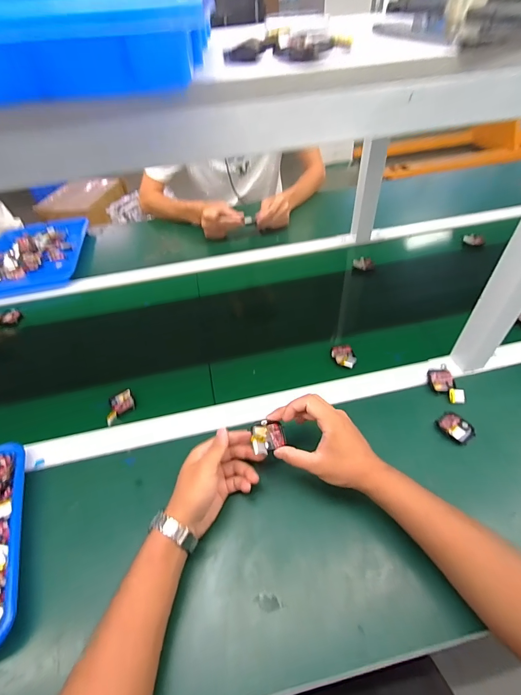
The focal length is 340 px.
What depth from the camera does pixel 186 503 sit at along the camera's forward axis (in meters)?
0.377

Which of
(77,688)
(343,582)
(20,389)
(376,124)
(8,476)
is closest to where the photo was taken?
(77,688)

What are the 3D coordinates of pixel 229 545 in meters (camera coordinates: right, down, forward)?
(-0.037, 0.238, 0.405)

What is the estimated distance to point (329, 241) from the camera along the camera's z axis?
0.858 meters

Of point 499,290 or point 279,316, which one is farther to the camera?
point 279,316

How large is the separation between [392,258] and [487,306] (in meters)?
0.435

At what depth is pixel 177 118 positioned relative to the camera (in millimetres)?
900

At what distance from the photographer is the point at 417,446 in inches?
19.08

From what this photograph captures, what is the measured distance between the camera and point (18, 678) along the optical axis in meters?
0.340

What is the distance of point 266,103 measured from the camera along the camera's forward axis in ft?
2.980

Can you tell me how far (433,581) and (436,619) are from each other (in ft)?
0.106

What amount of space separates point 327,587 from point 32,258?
3.054 feet

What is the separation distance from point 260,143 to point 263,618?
3.520 feet

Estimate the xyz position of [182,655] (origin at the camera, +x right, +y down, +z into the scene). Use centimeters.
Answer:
(-7.8, 30.9, 33.8)

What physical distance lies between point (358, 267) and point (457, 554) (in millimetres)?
587

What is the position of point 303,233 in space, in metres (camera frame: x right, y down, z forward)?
(0.146, -0.386, 1.141)

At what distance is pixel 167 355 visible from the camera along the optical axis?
128.2 centimetres

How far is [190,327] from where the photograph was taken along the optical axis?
1.264m

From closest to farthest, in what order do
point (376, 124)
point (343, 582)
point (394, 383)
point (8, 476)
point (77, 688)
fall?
point (77, 688), point (343, 582), point (8, 476), point (394, 383), point (376, 124)

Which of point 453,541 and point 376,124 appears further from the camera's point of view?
point 376,124

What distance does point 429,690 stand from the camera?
18.19 inches

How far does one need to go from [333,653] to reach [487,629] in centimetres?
15.2

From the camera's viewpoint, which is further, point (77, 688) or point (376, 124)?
point (376, 124)
